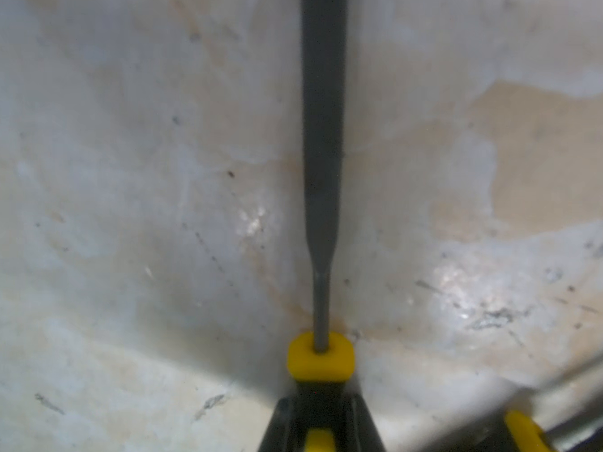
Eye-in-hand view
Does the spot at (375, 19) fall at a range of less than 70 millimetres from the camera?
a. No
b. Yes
b
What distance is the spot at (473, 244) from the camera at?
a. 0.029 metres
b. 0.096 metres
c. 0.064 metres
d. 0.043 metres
c
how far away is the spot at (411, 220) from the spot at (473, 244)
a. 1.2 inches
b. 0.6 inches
b
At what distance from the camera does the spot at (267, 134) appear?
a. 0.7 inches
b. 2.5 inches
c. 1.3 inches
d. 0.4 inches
b
